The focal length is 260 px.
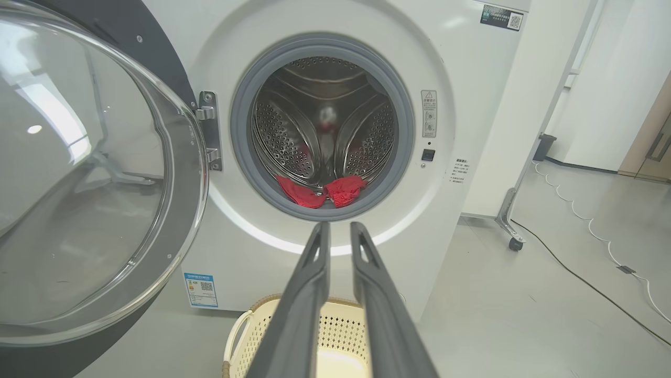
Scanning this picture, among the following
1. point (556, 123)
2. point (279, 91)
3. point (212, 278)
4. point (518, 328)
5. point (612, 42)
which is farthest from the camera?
point (556, 123)

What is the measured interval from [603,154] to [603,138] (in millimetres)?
161

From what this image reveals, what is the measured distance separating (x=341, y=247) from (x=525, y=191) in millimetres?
1660

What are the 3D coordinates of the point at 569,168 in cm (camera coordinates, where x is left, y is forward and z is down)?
(-218.7, 232.5, -12.2)

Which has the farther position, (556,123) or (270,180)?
(556,123)

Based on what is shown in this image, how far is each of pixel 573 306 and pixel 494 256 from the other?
0.265 m

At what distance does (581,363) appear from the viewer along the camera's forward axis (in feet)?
1.917

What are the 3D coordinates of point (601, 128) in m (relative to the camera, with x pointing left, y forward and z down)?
(-2.369, 2.180, -0.473)

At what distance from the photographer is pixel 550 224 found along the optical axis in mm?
1249

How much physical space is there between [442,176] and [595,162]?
2.933 m

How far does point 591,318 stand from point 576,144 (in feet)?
7.344

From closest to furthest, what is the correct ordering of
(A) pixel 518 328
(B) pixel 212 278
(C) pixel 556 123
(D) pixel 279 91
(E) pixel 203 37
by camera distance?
(E) pixel 203 37
(D) pixel 279 91
(B) pixel 212 278
(A) pixel 518 328
(C) pixel 556 123

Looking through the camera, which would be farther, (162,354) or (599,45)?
(599,45)

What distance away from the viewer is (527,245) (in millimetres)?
1058

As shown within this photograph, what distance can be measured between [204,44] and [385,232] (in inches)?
17.43

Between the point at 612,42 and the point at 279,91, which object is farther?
the point at 612,42

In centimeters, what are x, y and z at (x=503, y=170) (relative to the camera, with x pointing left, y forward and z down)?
(-69.1, 104.5, -4.7)

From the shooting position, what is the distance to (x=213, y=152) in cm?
43.7

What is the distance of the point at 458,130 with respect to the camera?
0.420 metres

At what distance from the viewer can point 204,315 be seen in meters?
0.585

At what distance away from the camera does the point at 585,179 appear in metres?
2.049

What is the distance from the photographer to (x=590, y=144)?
2.248 meters

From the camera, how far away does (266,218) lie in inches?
19.58
